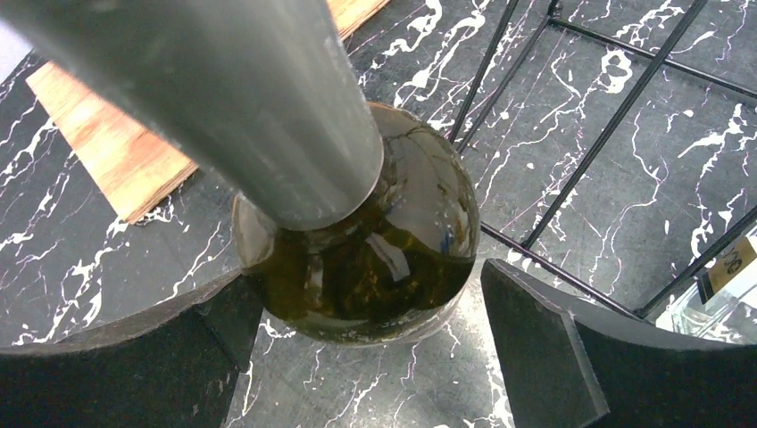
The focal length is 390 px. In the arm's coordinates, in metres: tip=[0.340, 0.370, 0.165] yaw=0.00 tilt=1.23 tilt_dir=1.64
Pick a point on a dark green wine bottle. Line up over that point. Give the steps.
Dark green wine bottle: at (361, 280)
Going straight down, the gripper lands at: (409, 310)
Gap right in the picture ≈ 0.006 m, after correcting for the viewing angle (in raw pixels, the point is left of the landing spot)
Gap up in the picture ≈ -0.016 m, after correcting for the viewing angle (in raw pixels, the point is above the landing spot)
Picture right, in the arm's axes = (cos(yaw), sin(yaw)) = (cos(0.00), sin(0.00)) = (1.000, 0.000)
Picture up, in the arm's axes = (-sin(yaw), cos(yaw)) = (0.000, 1.000)
Move = gap right * picture right + gap up * picture up = 0.006 * (1.000, 0.000) + (-0.016) * (0.000, 1.000) = (0.006, -0.016) m
Goal = tip + move = (0.340, 0.370) + (0.006, -0.016) = (0.346, 0.354) m
Length of the move = sqrt(0.006^2 + (-0.016)^2) = 0.017 m
Lined up already (within 0.02 m)? 0.017 < 0.02, so yes
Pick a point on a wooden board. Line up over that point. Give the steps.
Wooden board: at (137, 168)
Going straight down, the gripper lands at: (409, 310)
Gap right in the picture ≈ -0.238 m
Gap up in the picture ≈ 0.127 m
Picture right, in the arm's axes = (cos(yaw), sin(yaw)) = (cos(0.00), sin(0.00)) = (1.000, 0.000)
Picture up, in the arm's axes = (-sin(yaw), cos(yaw)) = (0.000, 1.000)
Move = gap right * picture right + gap up * picture up = -0.238 * (1.000, 0.000) + 0.127 * (0.000, 1.000) = (-0.238, 0.127) m
Goal = tip + move = (0.340, 0.370) + (-0.238, 0.127) = (0.102, 0.497) m
Length of the move = sqrt((-0.238)^2 + 0.127^2) = 0.270 m
Lined up already (within 0.02 m)? 0.270 >= 0.02, so no
